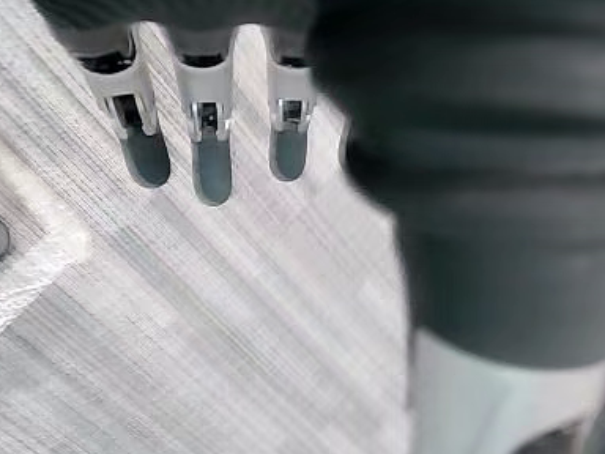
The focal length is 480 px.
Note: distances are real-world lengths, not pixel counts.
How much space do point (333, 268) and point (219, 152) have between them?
1.841 feet

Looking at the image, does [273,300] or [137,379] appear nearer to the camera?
[137,379]

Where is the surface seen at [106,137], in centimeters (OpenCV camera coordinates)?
(-23.0, -10.5, 54.1)

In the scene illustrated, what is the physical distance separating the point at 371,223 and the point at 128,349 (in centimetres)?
41.6

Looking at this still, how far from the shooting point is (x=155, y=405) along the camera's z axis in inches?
21.60

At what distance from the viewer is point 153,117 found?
0.496ft

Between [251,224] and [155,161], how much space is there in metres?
0.479

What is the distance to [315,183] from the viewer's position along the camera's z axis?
710mm

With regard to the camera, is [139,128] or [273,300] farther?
[273,300]

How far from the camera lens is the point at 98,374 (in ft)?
1.690

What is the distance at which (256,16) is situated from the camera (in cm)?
7.9

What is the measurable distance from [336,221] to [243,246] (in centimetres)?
16.3

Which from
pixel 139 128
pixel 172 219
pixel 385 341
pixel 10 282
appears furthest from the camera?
pixel 385 341

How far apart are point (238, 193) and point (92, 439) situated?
35.3 centimetres

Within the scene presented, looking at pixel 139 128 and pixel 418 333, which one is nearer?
pixel 418 333

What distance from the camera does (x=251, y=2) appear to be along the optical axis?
0.074m

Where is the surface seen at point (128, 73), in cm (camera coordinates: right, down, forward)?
(-4.6, -4.0, 12.3)

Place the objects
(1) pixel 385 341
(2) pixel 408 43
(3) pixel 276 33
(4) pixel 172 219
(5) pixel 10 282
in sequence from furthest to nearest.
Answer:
(1) pixel 385 341
(4) pixel 172 219
(5) pixel 10 282
(3) pixel 276 33
(2) pixel 408 43

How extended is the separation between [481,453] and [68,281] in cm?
52.2

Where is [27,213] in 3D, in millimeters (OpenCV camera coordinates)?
(-298, -16, 485)

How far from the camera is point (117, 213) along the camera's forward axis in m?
0.541

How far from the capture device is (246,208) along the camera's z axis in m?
0.640

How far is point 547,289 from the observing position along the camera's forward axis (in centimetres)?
5.6
